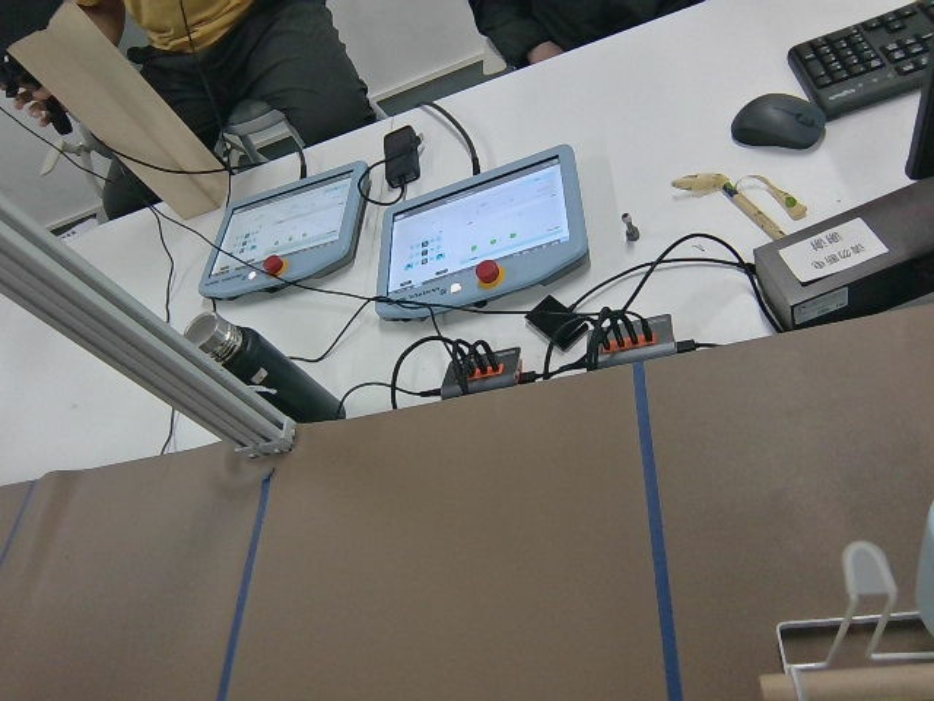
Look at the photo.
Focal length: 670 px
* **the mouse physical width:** 0.066 meters
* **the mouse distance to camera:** 0.802 meters
